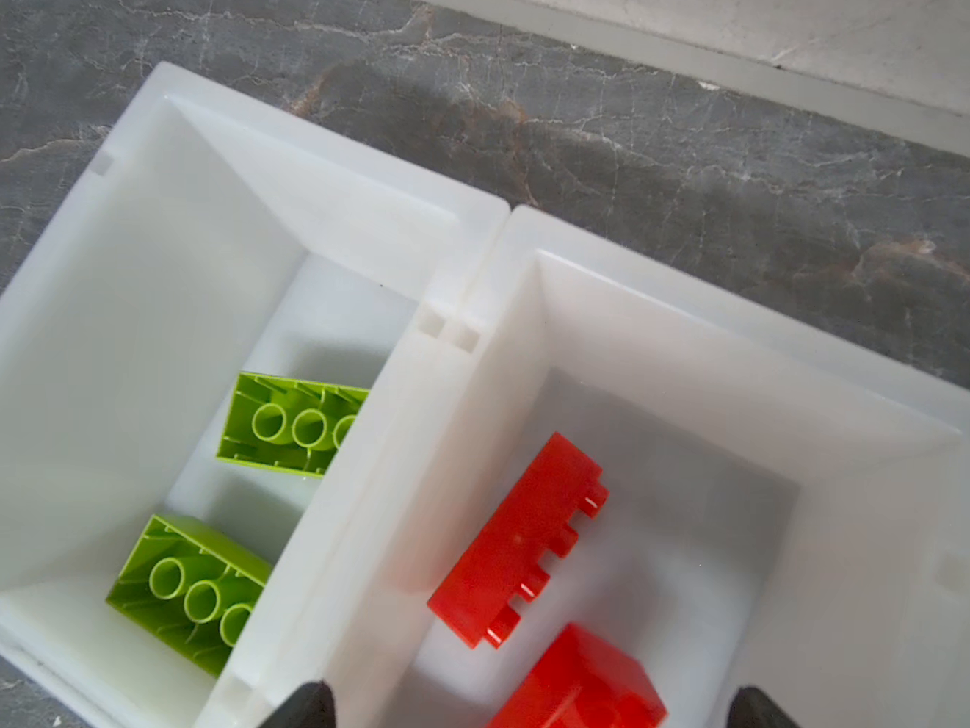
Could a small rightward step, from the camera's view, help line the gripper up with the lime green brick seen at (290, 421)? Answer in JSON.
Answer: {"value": "no"}
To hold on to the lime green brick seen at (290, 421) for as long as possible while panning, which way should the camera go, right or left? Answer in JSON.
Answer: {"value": "left"}
